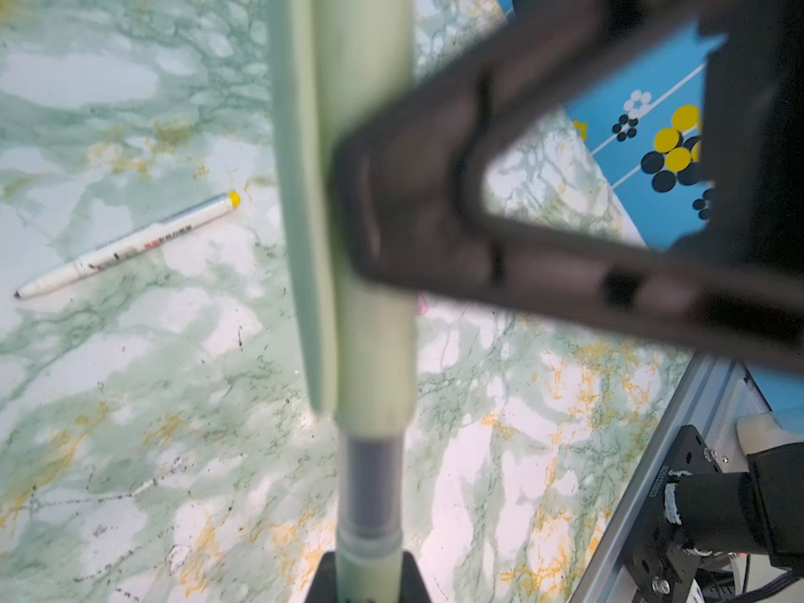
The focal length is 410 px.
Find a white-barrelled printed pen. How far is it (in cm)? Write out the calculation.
Position in the image: (129, 244)
Edge pixels: (16, 297), (239, 197)
Size in pixels = √((239 - 16)² + (297 - 197)²) = 244 px
Real size ≈ 13.0 cm
Distance from the camera = focal length · real size / size in pixels = 410 · 13.0 / 244 = 21.8 cm
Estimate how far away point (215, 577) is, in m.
0.203
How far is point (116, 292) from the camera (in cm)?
22.1
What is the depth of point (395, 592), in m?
0.069
